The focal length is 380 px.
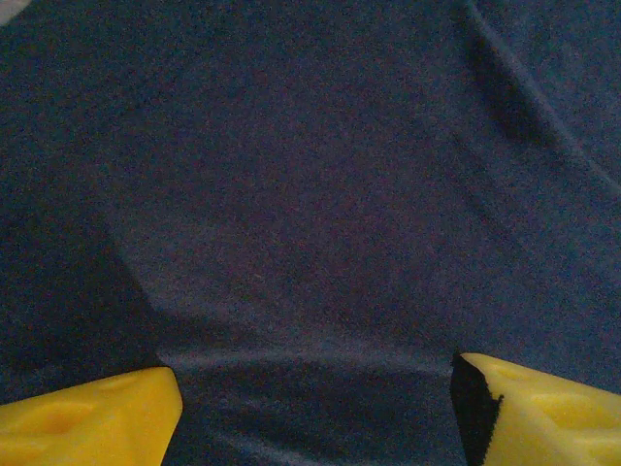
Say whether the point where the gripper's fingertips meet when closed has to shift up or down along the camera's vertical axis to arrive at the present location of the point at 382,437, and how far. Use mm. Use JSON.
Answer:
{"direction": "down", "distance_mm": 22}

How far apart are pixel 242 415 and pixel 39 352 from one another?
0.164ft

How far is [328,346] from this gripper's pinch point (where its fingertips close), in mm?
10

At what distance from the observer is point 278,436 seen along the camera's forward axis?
100 millimetres

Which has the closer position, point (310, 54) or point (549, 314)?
point (310, 54)

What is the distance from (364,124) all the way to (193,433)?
0.290 feet

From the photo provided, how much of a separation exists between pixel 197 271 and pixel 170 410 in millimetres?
34

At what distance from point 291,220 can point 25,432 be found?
0.07 metres

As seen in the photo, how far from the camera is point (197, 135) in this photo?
3.52 inches

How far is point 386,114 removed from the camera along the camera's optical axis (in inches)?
3.85

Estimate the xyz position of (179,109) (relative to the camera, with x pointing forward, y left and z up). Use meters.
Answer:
(0.088, 0.029, 0.029)

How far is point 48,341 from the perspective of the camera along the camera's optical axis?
88 millimetres

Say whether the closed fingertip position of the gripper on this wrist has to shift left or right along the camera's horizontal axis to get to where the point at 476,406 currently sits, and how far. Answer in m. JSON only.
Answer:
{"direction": "right", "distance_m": 0.035}

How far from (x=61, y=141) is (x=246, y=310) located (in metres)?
0.06

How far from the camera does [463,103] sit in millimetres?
102

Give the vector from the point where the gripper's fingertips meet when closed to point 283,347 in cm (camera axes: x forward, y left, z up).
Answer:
(0.4, 0.7, 0.6)

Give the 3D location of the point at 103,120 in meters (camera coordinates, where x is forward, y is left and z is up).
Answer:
(0.086, 0.046, 0.026)

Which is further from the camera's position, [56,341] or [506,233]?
[506,233]

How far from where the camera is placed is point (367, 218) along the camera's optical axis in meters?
0.10

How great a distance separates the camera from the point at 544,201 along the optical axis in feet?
0.36

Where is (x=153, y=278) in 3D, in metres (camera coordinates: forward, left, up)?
(0.091, 0.036, -0.011)

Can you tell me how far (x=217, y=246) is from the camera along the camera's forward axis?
0.09 metres

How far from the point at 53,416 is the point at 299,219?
64 millimetres

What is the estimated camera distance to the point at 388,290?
0.10 metres
